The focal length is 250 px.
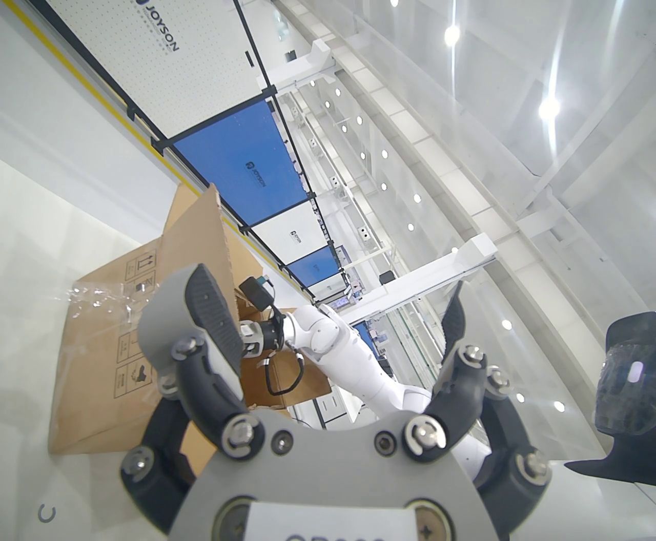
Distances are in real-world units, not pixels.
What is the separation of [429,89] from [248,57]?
404.8 centimetres

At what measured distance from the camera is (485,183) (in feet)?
14.402

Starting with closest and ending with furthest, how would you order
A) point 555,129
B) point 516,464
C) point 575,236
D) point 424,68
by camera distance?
point 516,464 < point 555,129 < point 575,236 < point 424,68

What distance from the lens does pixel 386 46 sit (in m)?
4.932

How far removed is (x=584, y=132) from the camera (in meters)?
2.526

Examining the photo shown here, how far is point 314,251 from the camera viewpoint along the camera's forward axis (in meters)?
4.771

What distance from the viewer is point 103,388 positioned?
0.822 ft

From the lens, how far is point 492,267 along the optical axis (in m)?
4.591

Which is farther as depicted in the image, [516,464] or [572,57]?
[572,57]

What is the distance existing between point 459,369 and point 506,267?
4.951 m

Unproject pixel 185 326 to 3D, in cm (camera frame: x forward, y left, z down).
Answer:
(8.2, 5.1, 1.9)

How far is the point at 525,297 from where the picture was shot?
13.682ft

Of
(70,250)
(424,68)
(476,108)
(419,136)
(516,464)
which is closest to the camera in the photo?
(516,464)

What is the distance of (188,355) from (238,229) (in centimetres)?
367.3

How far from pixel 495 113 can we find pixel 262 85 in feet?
11.531

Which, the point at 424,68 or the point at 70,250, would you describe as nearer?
the point at 70,250

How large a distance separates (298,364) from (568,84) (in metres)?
4.048

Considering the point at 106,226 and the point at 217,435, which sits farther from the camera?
the point at 106,226

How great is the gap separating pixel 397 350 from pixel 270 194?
5432mm

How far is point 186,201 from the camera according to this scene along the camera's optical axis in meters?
0.405

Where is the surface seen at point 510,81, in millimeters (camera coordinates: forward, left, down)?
(3078, -2381, -2564)

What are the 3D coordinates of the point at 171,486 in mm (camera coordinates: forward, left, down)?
(63, 45, 59)

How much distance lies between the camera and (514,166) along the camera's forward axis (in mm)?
3695
